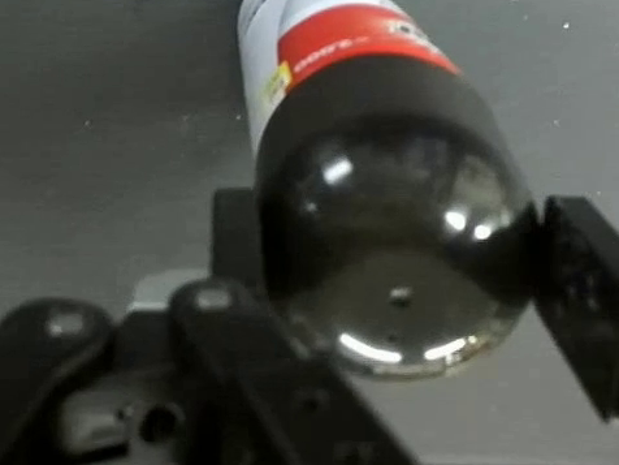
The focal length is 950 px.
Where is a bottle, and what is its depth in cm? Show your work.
Location: (398, 215)
Endpoints: (256, 177), (505, 148)
Size in pixels = √((505 − 256)² + (177 − 148)²) = 251 px
True size ≈ 4.4 cm
Distance = focal length × true size ÷ size in pixels = 950 × 4.4 ÷ 251 = 16.7 cm
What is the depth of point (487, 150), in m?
0.16
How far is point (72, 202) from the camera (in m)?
0.35
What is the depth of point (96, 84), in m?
0.34
